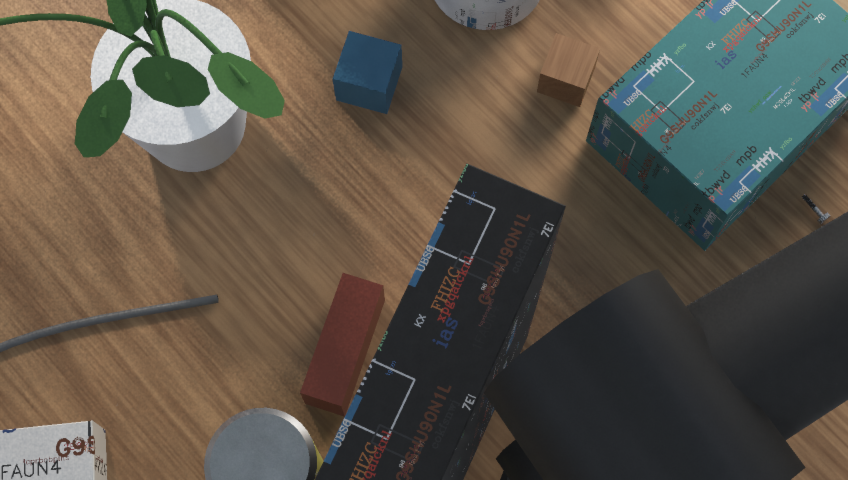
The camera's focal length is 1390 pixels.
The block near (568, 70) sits 975 mm from the camera.
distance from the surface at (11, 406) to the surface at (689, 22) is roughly 527 mm
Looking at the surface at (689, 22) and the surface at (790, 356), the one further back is the surface at (689, 22).
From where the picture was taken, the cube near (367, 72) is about 969 mm away.
